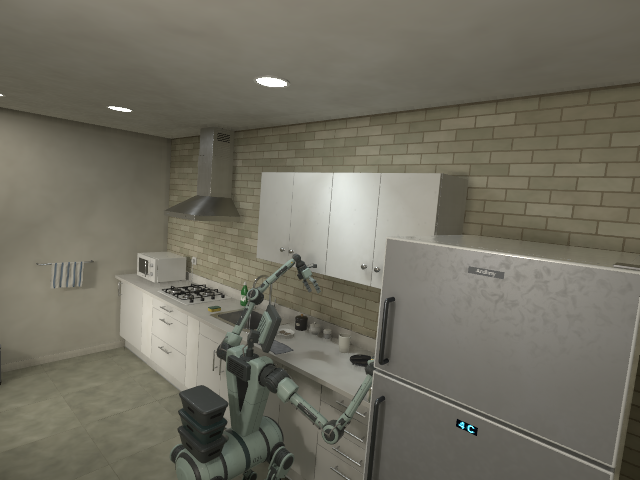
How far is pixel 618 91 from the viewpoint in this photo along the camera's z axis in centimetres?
170.5

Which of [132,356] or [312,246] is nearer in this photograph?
[312,246]

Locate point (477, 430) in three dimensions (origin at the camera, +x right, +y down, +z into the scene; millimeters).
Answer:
(506, 612, 1216)

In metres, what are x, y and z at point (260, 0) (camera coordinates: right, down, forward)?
(-0.192, -0.773, 1.222)

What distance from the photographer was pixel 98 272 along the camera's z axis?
4.178m

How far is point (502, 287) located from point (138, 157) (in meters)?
4.274

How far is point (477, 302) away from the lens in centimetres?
120.9

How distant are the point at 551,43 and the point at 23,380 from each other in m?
4.675

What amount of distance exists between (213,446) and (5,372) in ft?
10.562

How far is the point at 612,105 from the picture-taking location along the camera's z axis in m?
1.721

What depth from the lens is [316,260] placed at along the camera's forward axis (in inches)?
98.41

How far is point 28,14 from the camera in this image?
4.790ft

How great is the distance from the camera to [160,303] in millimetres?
3676

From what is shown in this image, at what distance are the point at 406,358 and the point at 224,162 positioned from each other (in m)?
2.842

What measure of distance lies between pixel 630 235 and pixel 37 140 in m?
4.639

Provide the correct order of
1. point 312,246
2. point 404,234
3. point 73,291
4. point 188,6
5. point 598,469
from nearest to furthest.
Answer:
1. point 598,469
2. point 188,6
3. point 404,234
4. point 312,246
5. point 73,291

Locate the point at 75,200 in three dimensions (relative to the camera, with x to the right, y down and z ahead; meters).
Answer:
(-2.542, -0.411, 3.933)

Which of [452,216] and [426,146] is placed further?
[426,146]

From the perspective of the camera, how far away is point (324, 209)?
2443 mm

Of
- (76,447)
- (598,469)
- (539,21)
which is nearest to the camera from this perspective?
(598,469)

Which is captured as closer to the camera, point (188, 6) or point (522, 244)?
point (188, 6)

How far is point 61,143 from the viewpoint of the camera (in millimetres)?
3783

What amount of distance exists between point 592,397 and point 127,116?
3740 millimetres
